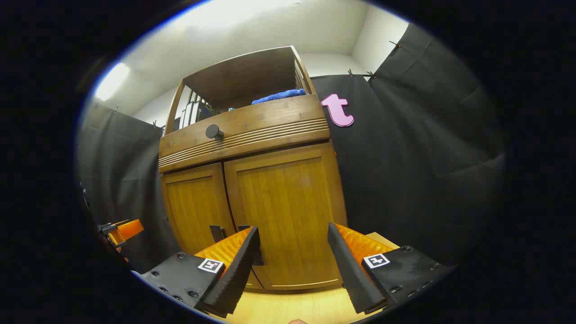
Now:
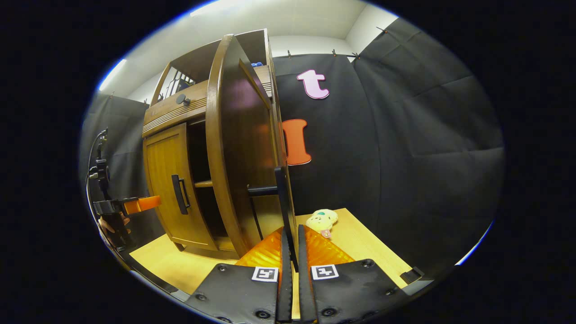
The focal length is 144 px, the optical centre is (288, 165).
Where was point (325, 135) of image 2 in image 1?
[354, 162]
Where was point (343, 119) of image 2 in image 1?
[369, 145]
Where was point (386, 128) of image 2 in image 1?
[410, 151]
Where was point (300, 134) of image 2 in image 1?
hidden
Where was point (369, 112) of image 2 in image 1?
[393, 135]
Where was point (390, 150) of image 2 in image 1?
[415, 172]
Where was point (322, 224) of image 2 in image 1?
hidden
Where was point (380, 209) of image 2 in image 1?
[406, 229]
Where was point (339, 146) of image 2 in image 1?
[368, 172]
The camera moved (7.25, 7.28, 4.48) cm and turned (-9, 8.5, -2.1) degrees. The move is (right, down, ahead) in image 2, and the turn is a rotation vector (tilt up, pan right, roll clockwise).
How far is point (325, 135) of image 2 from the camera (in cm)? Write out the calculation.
Same point in image 1: (354, 162)
Lens distortion: too large to triangulate
Depth by eye ≈ 91.8 cm
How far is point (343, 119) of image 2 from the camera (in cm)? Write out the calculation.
Same point in image 1: (369, 145)
Lens distortion: too large to triangulate
Depth by eye ≈ 89.1 cm
